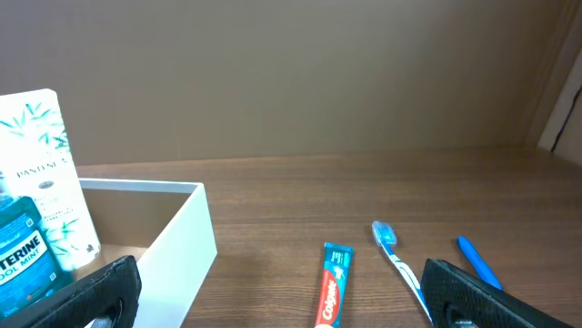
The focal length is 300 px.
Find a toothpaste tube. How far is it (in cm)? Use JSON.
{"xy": [338, 253], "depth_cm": 34.8}
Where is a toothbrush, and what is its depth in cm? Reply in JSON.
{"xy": [385, 236], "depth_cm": 37.2}
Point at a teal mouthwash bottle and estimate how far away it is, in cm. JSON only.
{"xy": [33, 277], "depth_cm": 26.3}
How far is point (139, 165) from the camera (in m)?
0.622
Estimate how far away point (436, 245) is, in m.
0.367
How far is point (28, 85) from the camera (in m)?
0.552
